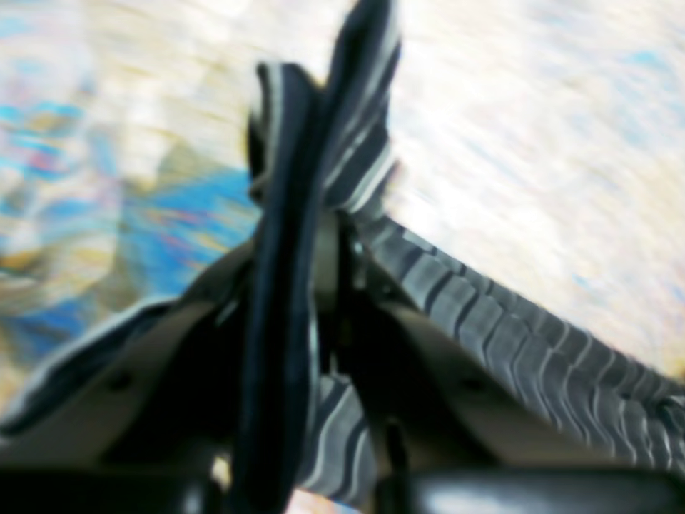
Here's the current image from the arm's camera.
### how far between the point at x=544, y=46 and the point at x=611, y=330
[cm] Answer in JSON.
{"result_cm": 22.8}

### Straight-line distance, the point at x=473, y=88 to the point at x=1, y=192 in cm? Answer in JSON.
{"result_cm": 26.7}

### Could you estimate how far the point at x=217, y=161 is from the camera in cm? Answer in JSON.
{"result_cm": 18.9}

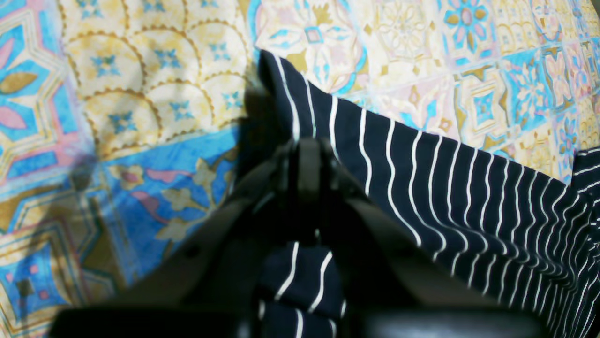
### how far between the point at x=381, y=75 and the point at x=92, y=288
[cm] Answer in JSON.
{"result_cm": 22.2}

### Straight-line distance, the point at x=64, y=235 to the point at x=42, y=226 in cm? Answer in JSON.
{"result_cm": 1.0}

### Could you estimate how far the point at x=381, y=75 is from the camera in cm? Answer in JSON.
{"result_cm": 19.7}

